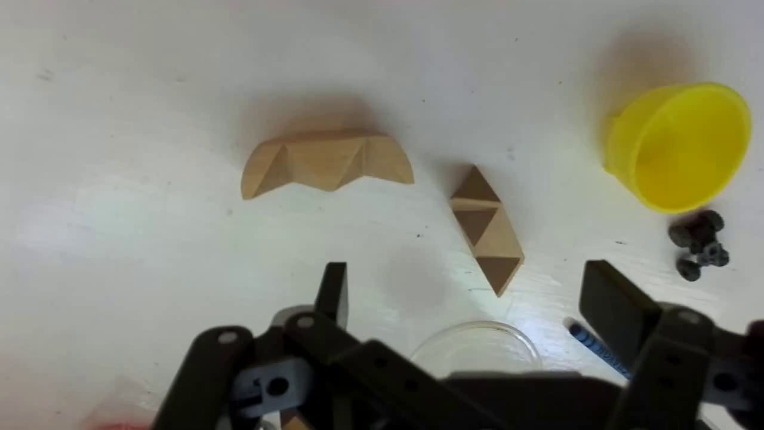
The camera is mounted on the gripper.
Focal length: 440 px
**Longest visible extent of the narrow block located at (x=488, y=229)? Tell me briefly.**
Around 5.5 cm, longest side.

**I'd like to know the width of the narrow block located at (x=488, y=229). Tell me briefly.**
Best guess: 2.1 cm.

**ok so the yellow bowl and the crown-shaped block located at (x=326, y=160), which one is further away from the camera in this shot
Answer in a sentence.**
The more distant is the yellow bowl.

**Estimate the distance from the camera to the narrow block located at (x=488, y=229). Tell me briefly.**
Depth: 20.1 cm.

